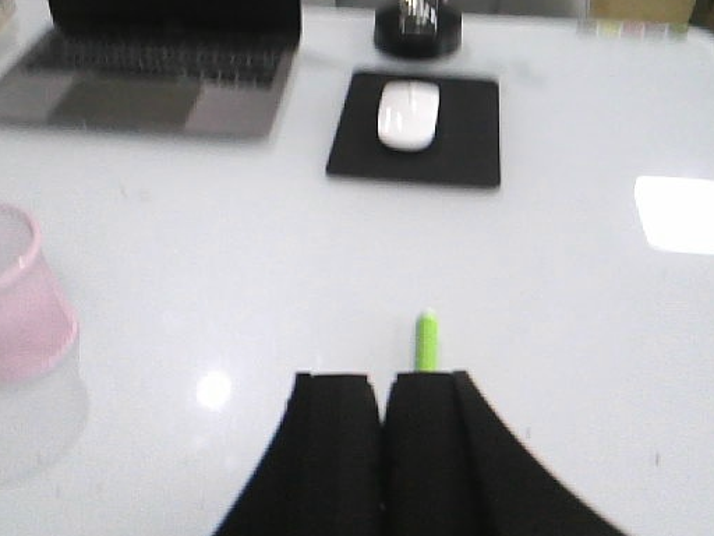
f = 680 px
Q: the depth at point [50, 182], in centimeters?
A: roughly 61.7 cm
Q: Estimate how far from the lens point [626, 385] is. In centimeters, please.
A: roughly 47.8 cm
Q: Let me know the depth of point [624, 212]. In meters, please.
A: roughly 0.597 m
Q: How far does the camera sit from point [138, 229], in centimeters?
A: roughly 57.9 cm
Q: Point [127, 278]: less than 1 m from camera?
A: yes
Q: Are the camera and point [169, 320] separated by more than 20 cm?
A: yes
